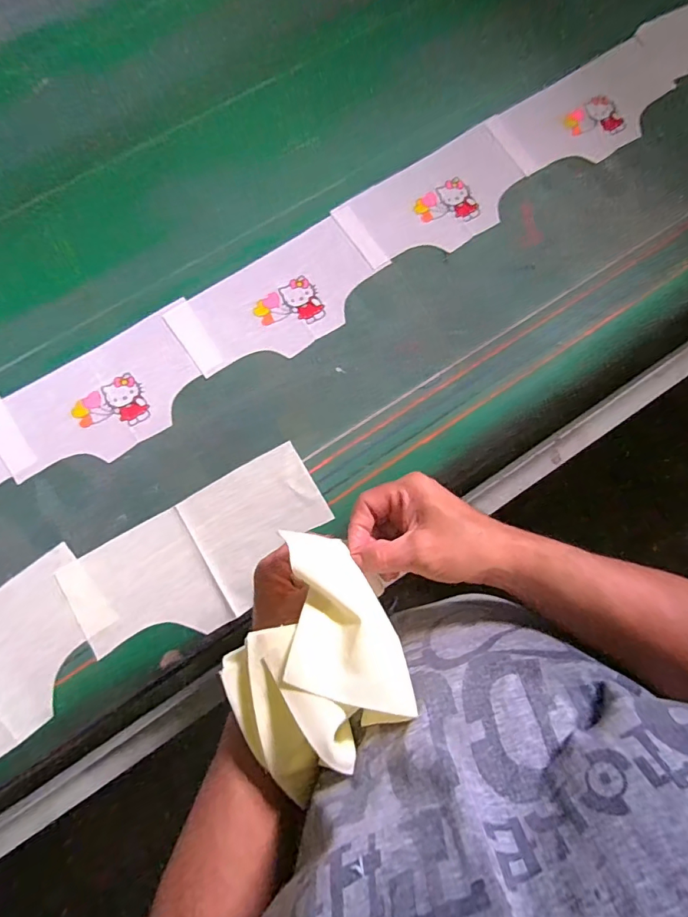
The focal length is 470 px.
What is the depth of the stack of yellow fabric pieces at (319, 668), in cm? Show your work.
Opposite edges: (280, 531), (411, 679)
Actual size ≈ 14.5 cm
Apparent size = sqrt((411 - 280)^2 + (679 - 531)^2) = 198 px
Distance from the camera = focal length * actual size / apparent size = 470 * 14.5 / 198 = 34.4 cm
